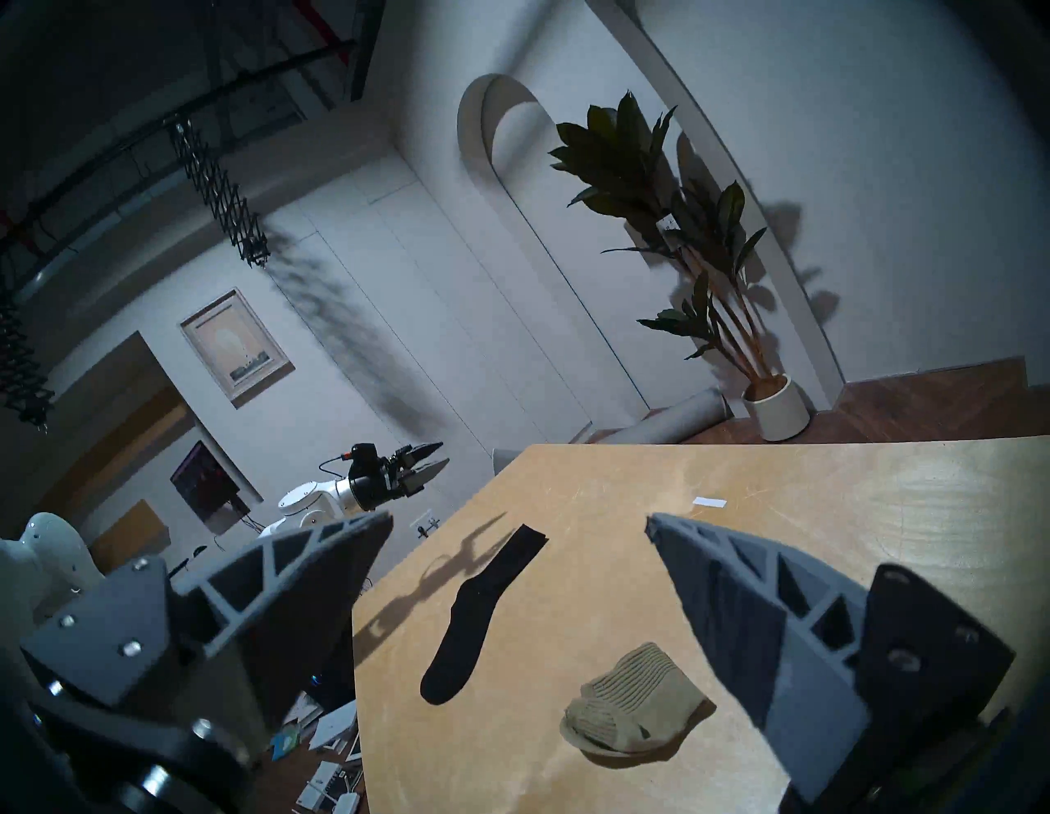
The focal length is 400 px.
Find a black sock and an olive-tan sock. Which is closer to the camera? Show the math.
Black sock: pixel (483, 615), depth ≈ 53.2 cm
Olive-tan sock: pixel (631, 709), depth ≈ 27.8 cm
Comparison: 27.8 < 53.2
Answer: olive-tan sock
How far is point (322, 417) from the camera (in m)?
2.267
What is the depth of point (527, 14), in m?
1.388
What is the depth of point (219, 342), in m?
2.058
